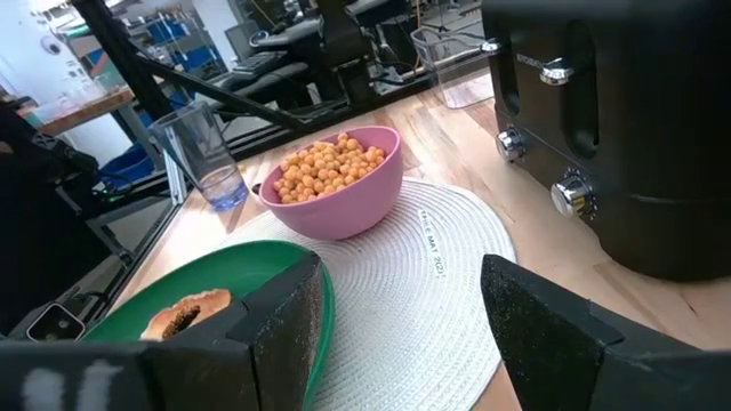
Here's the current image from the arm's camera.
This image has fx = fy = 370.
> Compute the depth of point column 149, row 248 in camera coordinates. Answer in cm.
55.3 centimetres
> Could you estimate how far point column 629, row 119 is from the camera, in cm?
19.2 centimetres
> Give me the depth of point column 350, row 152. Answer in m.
0.416 metres
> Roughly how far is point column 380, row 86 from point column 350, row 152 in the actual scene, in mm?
406 millimetres
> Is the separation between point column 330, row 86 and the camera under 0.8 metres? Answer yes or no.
No
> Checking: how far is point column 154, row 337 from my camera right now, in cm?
31.4 centimetres
